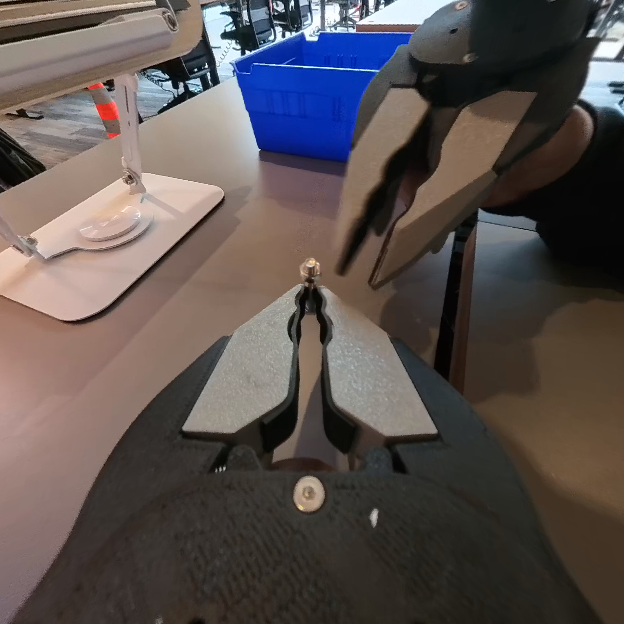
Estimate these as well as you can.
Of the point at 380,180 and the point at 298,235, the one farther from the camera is the point at 298,235.
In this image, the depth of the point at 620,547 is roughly 127mm.
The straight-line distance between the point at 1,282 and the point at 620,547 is 485mm.
